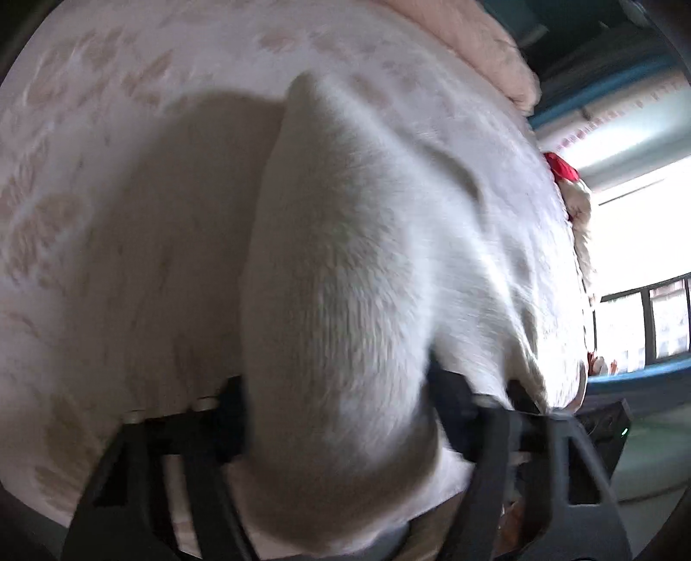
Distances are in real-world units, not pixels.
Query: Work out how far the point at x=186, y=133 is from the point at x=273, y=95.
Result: Roughly 0.085 meters
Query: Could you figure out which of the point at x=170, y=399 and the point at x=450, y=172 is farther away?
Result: The point at x=450, y=172
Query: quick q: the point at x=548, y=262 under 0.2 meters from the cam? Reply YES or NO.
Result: NO
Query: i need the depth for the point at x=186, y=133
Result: Roughly 0.131 meters
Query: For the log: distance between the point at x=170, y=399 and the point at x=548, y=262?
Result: Roughly 0.655 meters
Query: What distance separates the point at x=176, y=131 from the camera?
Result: Roughly 0.128 meters
